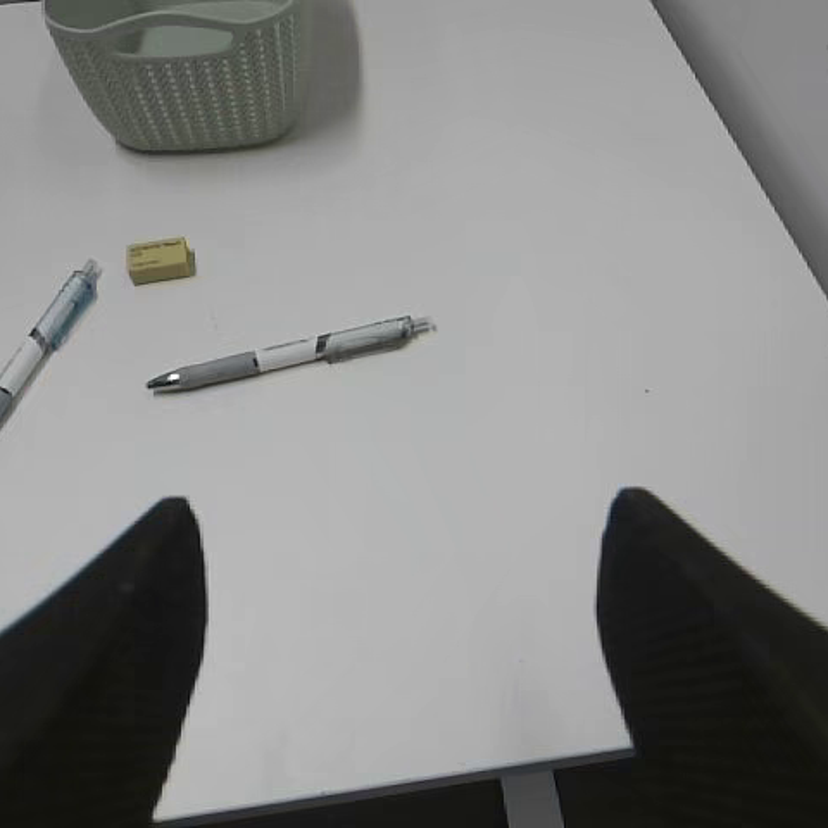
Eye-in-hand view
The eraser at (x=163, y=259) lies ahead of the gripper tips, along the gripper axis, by 35.1 centimetres.
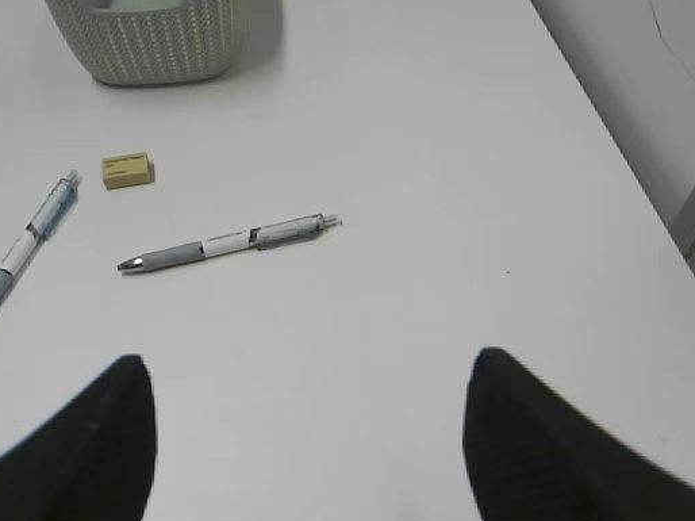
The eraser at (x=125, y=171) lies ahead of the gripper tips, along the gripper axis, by 35.2 centimetres.
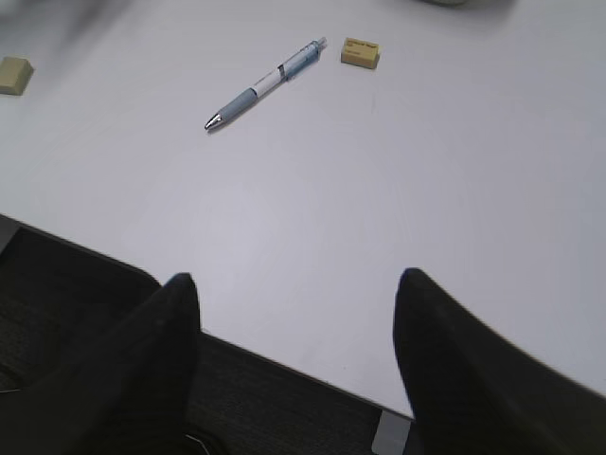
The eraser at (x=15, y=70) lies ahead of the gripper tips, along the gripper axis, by 32.2 centimetres.
